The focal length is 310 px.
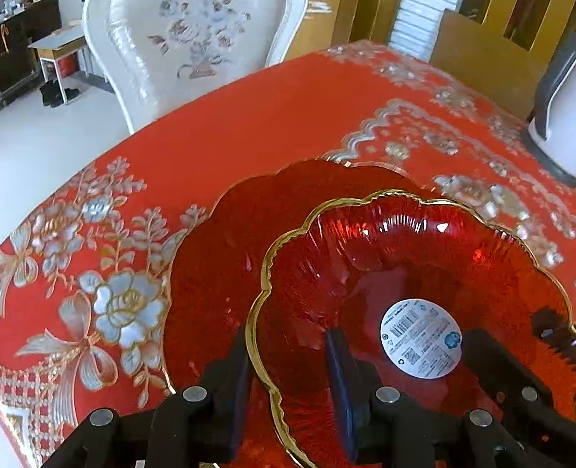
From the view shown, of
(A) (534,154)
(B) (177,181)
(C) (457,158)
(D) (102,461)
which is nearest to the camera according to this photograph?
(D) (102,461)

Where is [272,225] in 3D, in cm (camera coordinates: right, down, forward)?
(-0.8, -0.4, 15.8)

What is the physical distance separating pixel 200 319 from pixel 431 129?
352 millimetres

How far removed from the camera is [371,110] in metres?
0.347

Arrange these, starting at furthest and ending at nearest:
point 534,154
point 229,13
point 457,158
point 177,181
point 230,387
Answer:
point 229,13, point 534,154, point 457,158, point 177,181, point 230,387

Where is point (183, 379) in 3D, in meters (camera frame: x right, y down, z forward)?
(-0.040, 0.055, 0.106)

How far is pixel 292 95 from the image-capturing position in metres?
0.345

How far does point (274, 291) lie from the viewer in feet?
0.394

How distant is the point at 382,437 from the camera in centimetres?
6.2

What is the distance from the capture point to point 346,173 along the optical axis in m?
0.185

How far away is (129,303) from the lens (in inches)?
6.61

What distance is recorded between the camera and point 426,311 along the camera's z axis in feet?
0.450

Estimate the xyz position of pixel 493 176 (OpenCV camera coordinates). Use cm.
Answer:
(23.9, -7.3, 30.7)

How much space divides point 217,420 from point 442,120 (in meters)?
0.431

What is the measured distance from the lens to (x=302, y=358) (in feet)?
0.381

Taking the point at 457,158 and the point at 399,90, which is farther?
the point at 399,90

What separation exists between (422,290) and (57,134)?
82.09 inches

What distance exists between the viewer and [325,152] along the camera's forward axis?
279 millimetres

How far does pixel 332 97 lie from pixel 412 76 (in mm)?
221

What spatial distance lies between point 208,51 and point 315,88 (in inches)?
14.86

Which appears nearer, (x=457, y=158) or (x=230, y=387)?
(x=230, y=387)

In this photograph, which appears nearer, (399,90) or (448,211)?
(448,211)

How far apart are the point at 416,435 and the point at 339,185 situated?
0.142 meters
